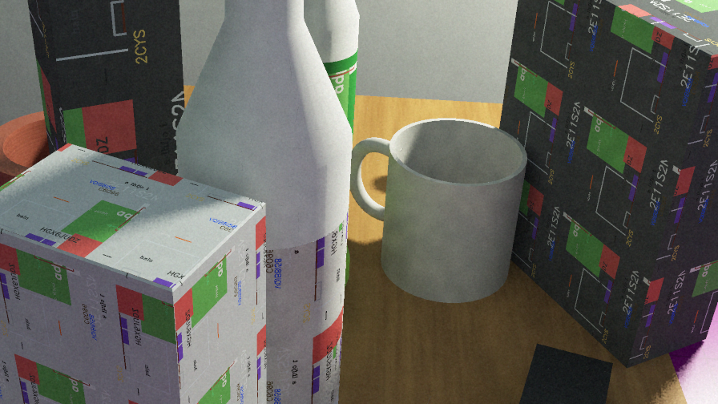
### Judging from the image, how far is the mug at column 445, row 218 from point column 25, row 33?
about 68.3 centimetres

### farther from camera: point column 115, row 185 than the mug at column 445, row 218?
no

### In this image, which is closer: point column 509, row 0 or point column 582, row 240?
point column 582, row 240

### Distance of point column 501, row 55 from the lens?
about 104.5 centimetres

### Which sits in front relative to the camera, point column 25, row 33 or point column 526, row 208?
point column 526, row 208

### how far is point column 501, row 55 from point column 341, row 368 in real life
about 57.7 centimetres

